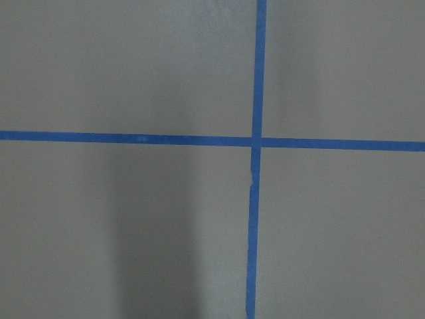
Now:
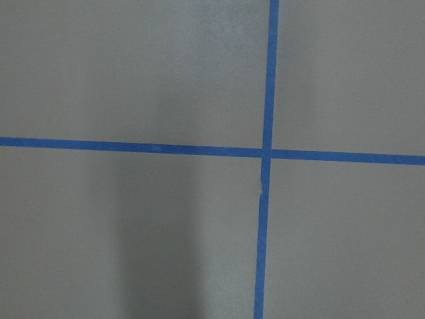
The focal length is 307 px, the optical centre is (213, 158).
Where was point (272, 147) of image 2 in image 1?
[262, 136]
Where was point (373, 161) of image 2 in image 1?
[367, 148]
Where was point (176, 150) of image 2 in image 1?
[163, 140]
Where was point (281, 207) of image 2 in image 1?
[273, 197]
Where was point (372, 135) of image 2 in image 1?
[367, 121]
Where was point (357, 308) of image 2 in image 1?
[352, 298]
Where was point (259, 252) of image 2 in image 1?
[250, 243]
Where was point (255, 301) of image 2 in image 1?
[248, 293]
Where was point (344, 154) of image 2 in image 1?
[338, 141]
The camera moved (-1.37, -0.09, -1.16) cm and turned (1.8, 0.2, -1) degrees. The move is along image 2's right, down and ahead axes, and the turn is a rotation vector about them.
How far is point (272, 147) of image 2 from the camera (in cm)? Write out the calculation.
Match in image 1: (262, 136)
Lens distortion: small
With the camera's turn undone = (262, 136) rotated by (-1.8, -0.2, 1) degrees = (261, 147)
Disparity in x = 261 - 272 = -11 px
Pixels from centre = 261 - 213 = 48 px
Depth = (focal length * move right - pixels from centre * move ahead) / disparity = (307 * (-1.37) - 48 * (-1.16)) / (-11) = (-420.59 - (-55.68)) / (-11) = -364.91 / (-11) = 33.2 cm
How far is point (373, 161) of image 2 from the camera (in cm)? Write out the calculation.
Match in image 1: (367, 148)
Lens distortion: small
With the camera's turn undone = (367, 148) rotated by (-1.8, -0.2, 1) degrees = (366, 160)
Disparity in x = 366 - 373 = -7 px, too small to triangulate
Depth ≈ 33.5 cm
